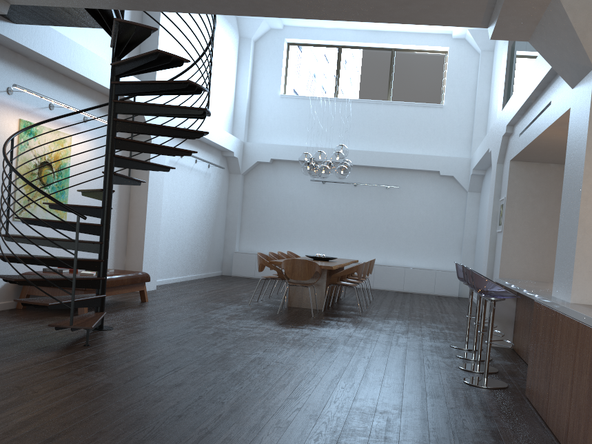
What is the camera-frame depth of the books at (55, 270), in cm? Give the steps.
Edges: (42, 268), (71, 271)
Real size across the view ≈ 37.1 cm
Size in pixels = √((71 - 42)² + (271 - 268)²) = 29 px
Focal length ≈ 610 px
Depth = focal length · real size / size in pixels = 610 · 37.1 / 29 = 780.4 cm
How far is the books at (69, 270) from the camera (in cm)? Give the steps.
Edges: (56, 269), (84, 270)
Real size across the view ≈ 36.2 cm
Size in pixels = √((84 - 56)² + (270 - 269)²) = 28 px
Depth = focal length · real size / size in pixels = 610 · 36.2 / 28 = 788.6 cm
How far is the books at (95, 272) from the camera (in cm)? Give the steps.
Edges: (82, 272), (112, 271)
Real size across the view ≈ 40.1 cm
Size in pixels = √((112 - 82)² + (272 - 271)²) = 30 px
Depth = focal length · real size / size in pixels = 610 · 40.1 / 30 = 815.4 cm
